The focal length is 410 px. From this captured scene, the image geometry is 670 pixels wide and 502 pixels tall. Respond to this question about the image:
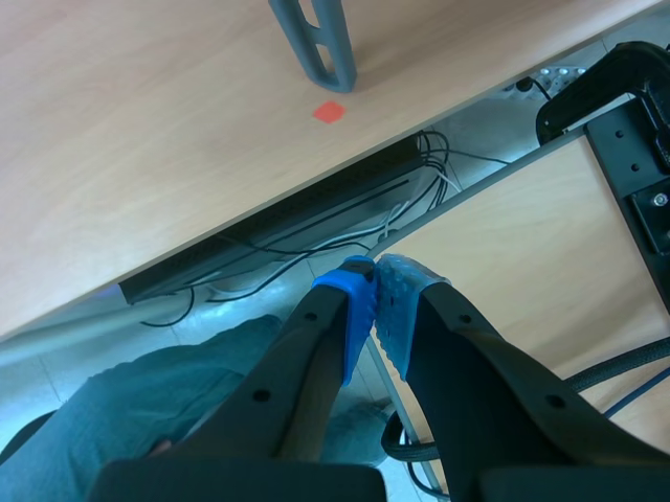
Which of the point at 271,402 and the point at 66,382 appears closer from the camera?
the point at 271,402

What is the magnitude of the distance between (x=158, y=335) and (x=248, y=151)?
1.01 metres

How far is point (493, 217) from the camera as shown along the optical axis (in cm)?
35.5

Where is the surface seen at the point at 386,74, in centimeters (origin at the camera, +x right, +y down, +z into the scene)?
(4.4, -17.0, 37.5)

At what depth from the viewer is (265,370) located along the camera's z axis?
74mm

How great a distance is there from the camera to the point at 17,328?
17.72 inches

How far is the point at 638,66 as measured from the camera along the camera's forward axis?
321 mm

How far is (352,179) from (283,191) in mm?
163

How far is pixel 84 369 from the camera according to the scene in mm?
1275

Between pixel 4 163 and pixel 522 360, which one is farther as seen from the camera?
pixel 4 163

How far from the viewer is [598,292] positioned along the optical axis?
349mm

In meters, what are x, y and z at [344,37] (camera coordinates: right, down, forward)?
(0.004, -0.152, 0.278)

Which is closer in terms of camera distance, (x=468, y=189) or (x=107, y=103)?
(x=468, y=189)

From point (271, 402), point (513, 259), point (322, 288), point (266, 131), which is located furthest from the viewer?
point (266, 131)

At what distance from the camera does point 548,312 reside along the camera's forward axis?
1.166 feet

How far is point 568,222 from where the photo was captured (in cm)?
34.8

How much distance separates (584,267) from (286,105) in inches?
12.01

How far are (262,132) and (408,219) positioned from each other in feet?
2.25

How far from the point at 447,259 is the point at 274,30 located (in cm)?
26.9

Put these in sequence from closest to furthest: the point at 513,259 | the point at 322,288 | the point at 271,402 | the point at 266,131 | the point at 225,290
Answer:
1. the point at 271,402
2. the point at 322,288
3. the point at 513,259
4. the point at 266,131
5. the point at 225,290

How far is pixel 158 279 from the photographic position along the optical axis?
60.8 cm

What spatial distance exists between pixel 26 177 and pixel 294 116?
0.30 meters

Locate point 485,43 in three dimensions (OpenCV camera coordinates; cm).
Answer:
(13.0, -19.2, 36.1)
